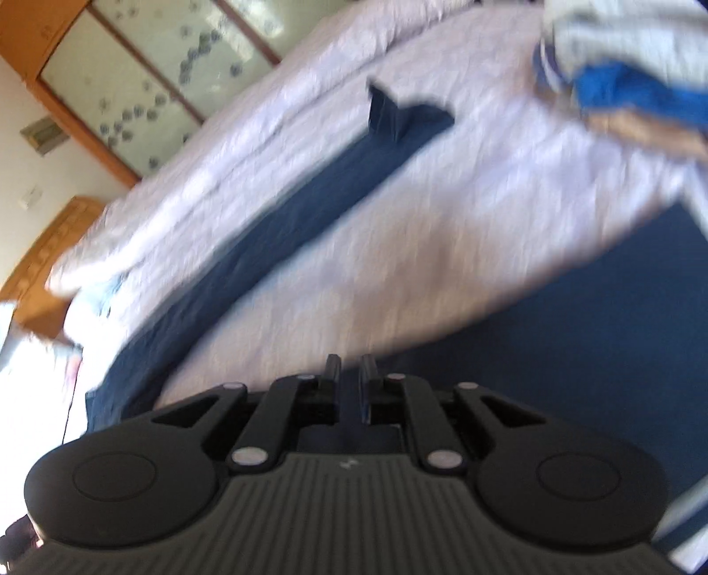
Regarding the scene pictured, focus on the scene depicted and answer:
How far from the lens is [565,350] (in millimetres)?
163

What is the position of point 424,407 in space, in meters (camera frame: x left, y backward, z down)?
(-0.022, -0.077, 0.030)

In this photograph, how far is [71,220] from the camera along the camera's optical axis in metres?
1.36

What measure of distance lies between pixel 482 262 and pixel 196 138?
1508mm

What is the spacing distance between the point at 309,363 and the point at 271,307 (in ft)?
0.37

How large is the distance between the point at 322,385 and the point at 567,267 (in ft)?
0.64

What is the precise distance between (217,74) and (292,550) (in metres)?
2.36

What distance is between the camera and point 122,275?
1.11 m

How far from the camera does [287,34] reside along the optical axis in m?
1.59

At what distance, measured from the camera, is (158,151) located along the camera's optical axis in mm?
2057

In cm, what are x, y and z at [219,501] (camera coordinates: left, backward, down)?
(2.0, -4.5, 3.6)

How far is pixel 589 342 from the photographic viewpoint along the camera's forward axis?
0.15 meters

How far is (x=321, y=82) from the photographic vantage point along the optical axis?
737mm

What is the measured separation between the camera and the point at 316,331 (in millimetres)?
310

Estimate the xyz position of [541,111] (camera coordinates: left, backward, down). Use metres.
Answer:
(-0.237, -0.284, -0.204)

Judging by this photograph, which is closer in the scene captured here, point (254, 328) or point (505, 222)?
point (505, 222)

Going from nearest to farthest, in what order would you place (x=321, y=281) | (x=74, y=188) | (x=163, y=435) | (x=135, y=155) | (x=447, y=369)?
(x=163, y=435) → (x=447, y=369) → (x=321, y=281) → (x=74, y=188) → (x=135, y=155)

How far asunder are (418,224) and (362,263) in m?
0.07

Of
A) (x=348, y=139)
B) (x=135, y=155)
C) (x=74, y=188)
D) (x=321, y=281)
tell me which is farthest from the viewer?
(x=135, y=155)

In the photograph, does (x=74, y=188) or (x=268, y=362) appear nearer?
(x=268, y=362)

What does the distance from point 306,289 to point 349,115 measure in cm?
44.0

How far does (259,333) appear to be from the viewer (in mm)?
364

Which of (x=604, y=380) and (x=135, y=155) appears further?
(x=135, y=155)
